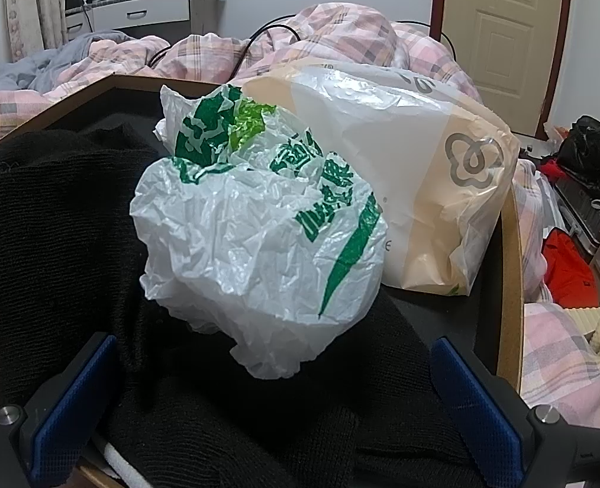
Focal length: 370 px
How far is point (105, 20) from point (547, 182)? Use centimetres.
201.6 centimetres
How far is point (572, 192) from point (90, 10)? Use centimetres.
219.0 centimetres
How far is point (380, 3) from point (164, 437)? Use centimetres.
210.3 centimetres
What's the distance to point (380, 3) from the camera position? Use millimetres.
1638 millimetres
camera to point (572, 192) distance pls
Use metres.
0.905 metres
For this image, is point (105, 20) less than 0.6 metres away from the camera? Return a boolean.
false
